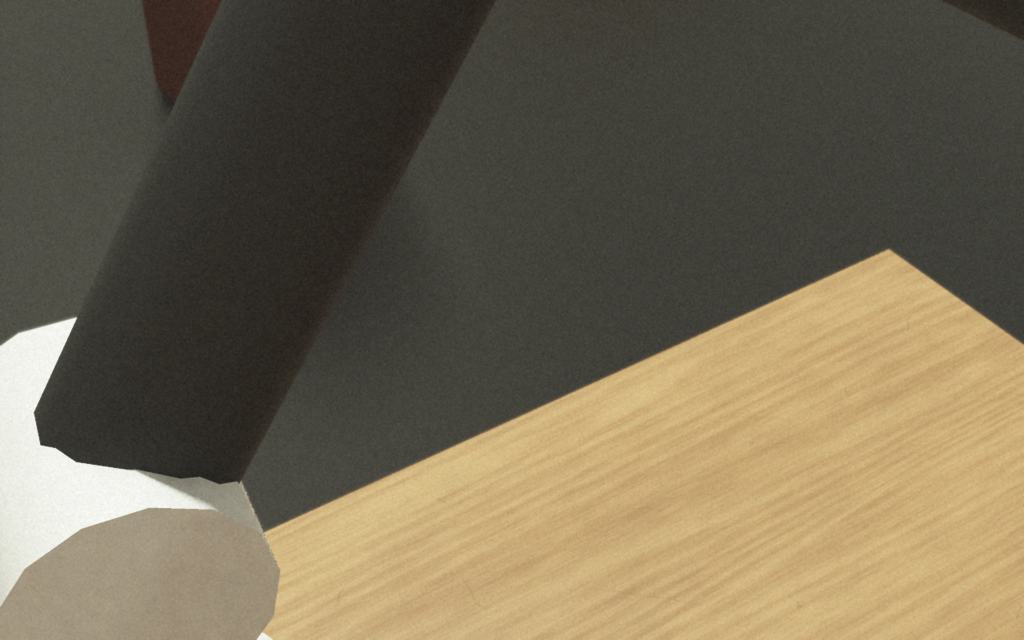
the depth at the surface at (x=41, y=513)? roughly 33.6 centimetres
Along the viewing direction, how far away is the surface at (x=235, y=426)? roughly 34.4 centimetres
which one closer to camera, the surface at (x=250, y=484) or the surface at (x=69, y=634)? the surface at (x=69, y=634)
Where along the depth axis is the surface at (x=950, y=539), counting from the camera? roughly 52.1 centimetres
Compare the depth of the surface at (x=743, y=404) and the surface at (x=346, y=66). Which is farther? the surface at (x=743, y=404)
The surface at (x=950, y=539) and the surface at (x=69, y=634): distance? roughly 29.5 centimetres
